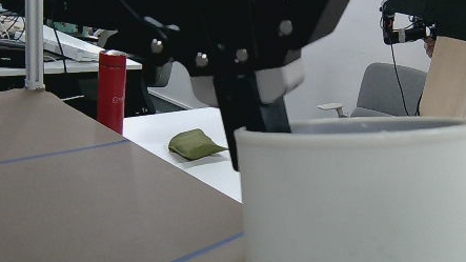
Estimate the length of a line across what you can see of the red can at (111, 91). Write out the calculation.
Actual span ~ 6.7 cm
Endpoints: (97, 91), (125, 92)
Span in the image = sqrt((125 - 97)**2 + (92 - 91)**2) = 28 px
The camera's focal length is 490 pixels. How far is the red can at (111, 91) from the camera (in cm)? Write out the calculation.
Distance = focal length * actual span / span in the image = 490 * 6.7 / 28 = 117.2 cm
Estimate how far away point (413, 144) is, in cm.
14.3
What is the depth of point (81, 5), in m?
0.19
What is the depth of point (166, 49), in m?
0.18
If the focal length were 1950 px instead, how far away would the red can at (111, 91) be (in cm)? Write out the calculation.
Distance = focal length * actual span / span in the image = 1950 * 6.7 / 28 = 466.6 cm
